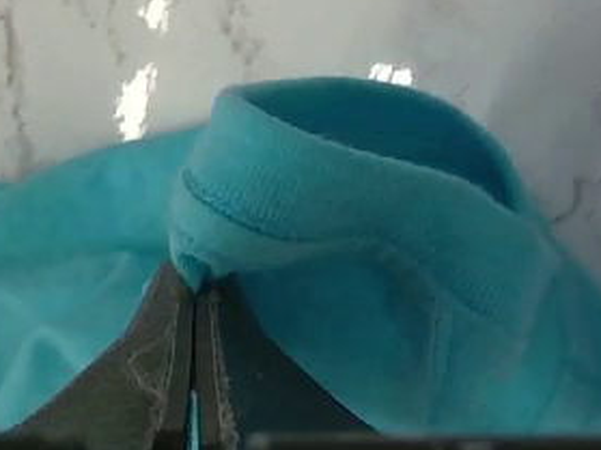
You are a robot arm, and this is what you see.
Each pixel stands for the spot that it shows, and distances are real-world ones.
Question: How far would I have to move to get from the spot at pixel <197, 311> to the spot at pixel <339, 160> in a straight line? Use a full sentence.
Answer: In the real scene, the spot at pixel <197, 311> and the spot at pixel <339, 160> are separated by 1.2 in, point to point.

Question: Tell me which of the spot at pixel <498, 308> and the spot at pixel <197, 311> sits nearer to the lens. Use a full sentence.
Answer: Of the spot at pixel <498, 308> and the spot at pixel <197, 311>, nearest the camera position is the spot at pixel <197, 311>.

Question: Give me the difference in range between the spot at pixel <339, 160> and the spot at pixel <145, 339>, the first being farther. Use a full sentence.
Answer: Subtracting the depth of the spot at pixel <145, 339> from that of the spot at pixel <339, 160> gives 0.9 in.

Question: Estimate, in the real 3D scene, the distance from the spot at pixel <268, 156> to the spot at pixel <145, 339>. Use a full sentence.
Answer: Going straight from the spot at pixel <268, 156> to the spot at pixel <145, 339> covers 1.4 in.

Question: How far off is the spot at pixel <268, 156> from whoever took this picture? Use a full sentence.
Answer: Looking through the camera, the spot at pixel <268, 156> is about 4.9 in away.

